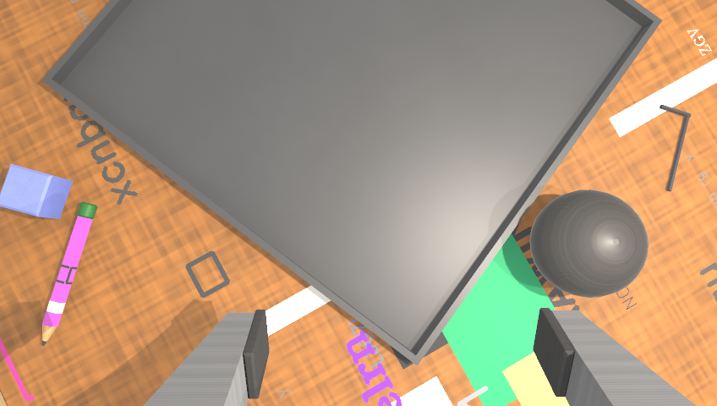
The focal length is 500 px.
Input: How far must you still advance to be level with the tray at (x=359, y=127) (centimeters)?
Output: Looks like 24.4 centimeters.
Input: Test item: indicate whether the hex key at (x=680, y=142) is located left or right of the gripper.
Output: I'd say right.
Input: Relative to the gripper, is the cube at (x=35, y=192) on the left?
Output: yes
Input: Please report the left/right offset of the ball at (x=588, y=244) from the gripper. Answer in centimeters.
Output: Best guess: 12.1 centimeters right.
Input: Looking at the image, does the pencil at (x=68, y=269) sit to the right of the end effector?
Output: no
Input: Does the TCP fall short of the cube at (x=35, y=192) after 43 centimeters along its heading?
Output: no
